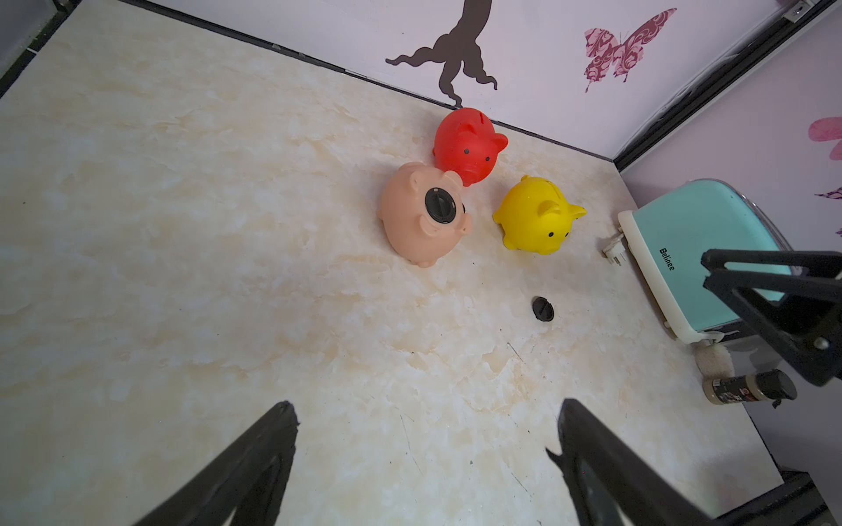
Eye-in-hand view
Given the yellow piggy bank located at column 536, row 216, is the small spice jar located at column 767, row 386 down or up from it in the picture? down
To get to the small spice jar located at column 767, row 386, does the peach-pink piggy bank located at column 422, row 212 need to travel up or down in the frame? down
With respect to the peach-pink piggy bank located at column 422, row 212, is the small spice jar located at column 767, row 386 on the right or the left as seen in the photo? right
